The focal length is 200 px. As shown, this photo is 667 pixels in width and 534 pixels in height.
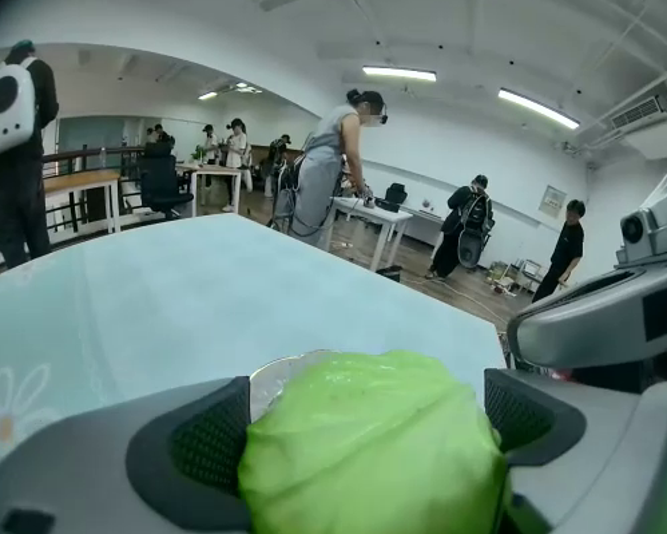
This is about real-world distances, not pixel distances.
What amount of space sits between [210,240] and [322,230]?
121.1 centimetres

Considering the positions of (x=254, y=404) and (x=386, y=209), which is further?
(x=386, y=209)

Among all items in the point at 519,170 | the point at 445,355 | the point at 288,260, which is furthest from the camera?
the point at 519,170

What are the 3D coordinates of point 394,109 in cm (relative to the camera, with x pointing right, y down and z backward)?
(119.3, -342.7, -363.1)

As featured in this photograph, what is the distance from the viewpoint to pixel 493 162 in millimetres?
2953

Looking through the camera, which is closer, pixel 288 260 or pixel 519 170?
pixel 288 260

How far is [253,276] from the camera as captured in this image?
33.5cm

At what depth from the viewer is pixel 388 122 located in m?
3.796

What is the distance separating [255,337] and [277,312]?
2.08 inches

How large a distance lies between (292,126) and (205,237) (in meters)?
5.638

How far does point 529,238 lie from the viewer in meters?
2.909

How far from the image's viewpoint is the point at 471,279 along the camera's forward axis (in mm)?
2907

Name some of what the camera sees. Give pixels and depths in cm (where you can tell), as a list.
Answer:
- dish [277,379]: 15.2 cm
- cabbage [376,489]

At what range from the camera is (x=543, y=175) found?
8.106 ft

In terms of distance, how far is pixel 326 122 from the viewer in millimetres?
1196

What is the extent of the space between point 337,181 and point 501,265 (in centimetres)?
380.7

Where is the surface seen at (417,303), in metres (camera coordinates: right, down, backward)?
(0.159, 0.068, -0.357)

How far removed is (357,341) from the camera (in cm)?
24.3
